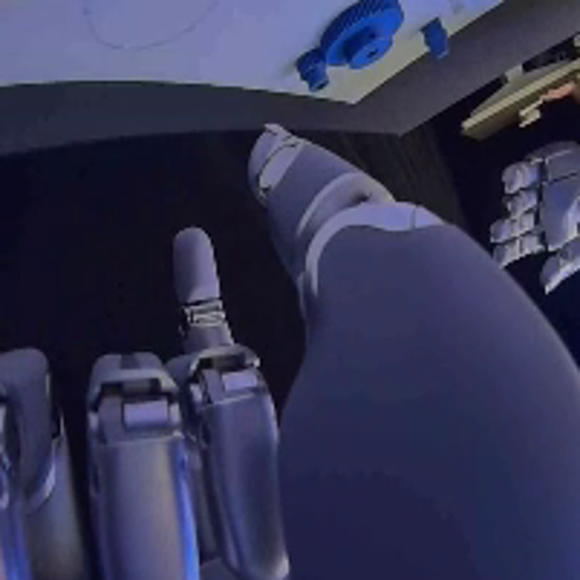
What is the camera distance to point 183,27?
17.2cm

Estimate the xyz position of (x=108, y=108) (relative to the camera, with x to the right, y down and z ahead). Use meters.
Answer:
(-0.103, -0.083, 0.198)

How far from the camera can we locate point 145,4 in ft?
0.48

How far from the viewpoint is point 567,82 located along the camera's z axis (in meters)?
1.27

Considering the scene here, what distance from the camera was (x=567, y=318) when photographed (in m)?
2.37

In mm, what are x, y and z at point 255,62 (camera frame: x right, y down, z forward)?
(-23, -119, 238)

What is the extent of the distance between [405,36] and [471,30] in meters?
0.11

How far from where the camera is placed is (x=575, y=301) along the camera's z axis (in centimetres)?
231.4

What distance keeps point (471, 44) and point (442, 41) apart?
0.445ft

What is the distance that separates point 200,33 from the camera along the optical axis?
183mm

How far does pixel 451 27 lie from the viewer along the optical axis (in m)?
0.32

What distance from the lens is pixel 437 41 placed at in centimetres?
29.3

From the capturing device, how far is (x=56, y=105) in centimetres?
16.8

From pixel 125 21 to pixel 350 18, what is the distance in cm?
14.1

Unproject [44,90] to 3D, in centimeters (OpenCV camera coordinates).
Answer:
(-11.5, -7.6, 15.4)
